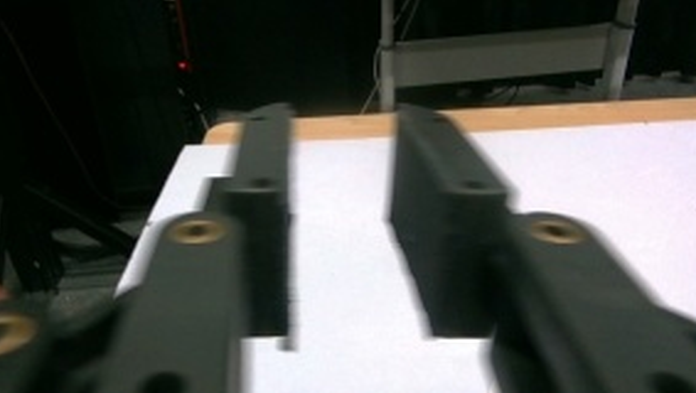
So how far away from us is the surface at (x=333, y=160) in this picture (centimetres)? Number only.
45.2
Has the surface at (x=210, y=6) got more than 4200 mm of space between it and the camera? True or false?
false
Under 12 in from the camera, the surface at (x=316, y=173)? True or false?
false
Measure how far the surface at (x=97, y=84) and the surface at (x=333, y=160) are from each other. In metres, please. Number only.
1.199
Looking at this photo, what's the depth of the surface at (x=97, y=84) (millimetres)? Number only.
1403
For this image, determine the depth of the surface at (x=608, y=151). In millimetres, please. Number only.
449
